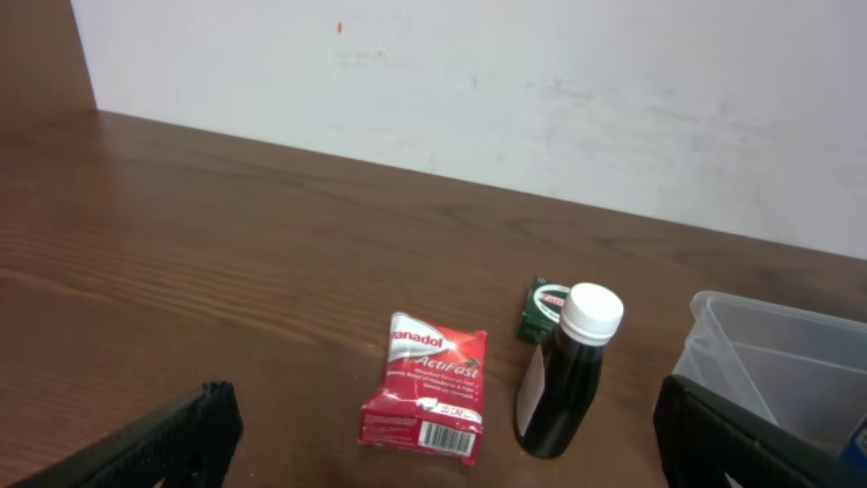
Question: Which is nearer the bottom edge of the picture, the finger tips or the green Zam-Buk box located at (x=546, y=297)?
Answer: the finger tips

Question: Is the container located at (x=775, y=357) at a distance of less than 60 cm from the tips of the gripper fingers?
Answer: yes

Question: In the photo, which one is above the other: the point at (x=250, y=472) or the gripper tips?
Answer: the gripper tips

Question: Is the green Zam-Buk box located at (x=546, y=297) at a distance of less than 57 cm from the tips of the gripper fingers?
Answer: yes

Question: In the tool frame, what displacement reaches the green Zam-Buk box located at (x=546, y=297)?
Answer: right by 9.2 cm; down by 13.1 cm; forward by 24.4 cm

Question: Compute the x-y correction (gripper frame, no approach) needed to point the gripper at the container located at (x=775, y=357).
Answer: right by 22.3 cm; down by 12.1 cm

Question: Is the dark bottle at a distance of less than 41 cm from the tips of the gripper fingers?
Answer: yes

